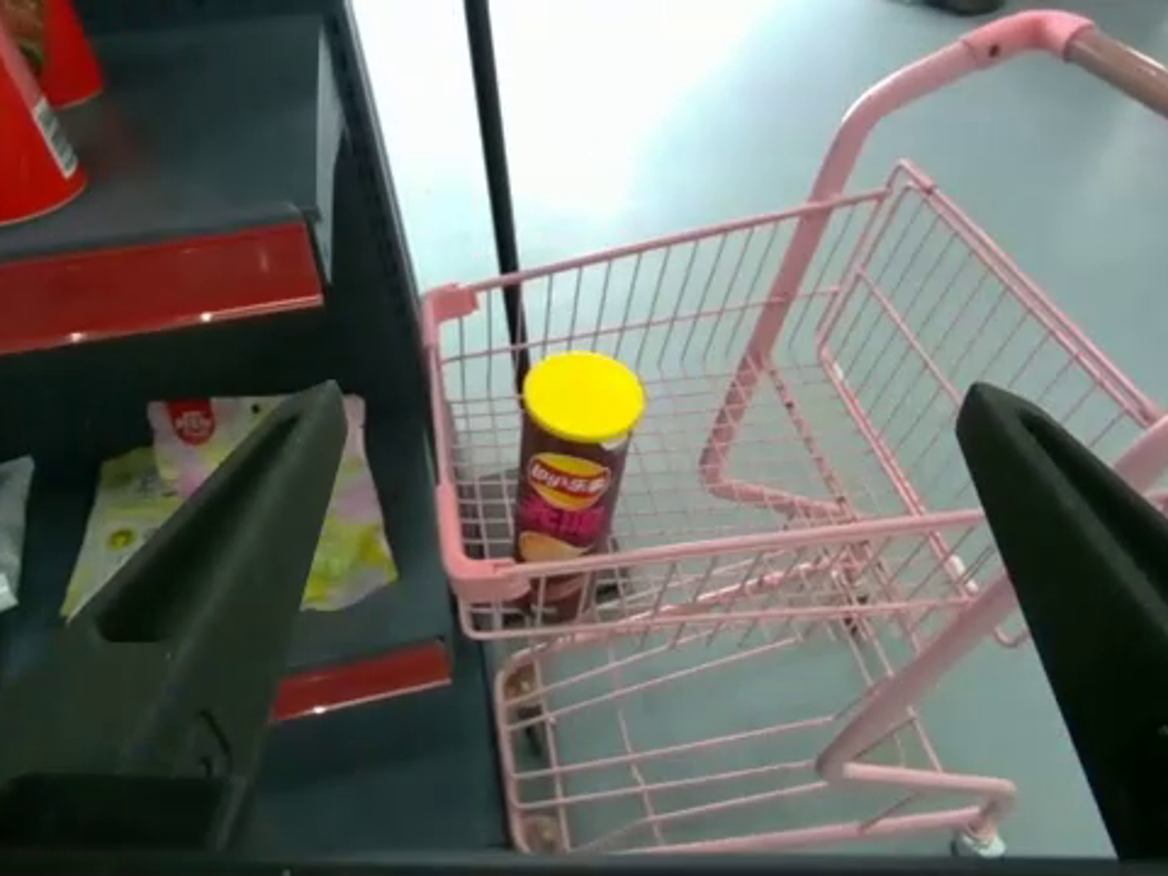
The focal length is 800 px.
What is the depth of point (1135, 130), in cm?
240.9
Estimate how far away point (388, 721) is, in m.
1.049
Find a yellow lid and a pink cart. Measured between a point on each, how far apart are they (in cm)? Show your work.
Yellow lid: pixel (580, 385), depth ≈ 45.8 cm
Pink cart: pixel (711, 731), depth ≈ 110.8 cm
Difference across the image ≈ 47.3 cm
Depth difference = 110.8 - 45.8 = 65.0 cm
Straight-line distance = √(difference across the image² + depth difference²) = √(47.3² + 65.0²) = 80.4 cm
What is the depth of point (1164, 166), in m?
2.289
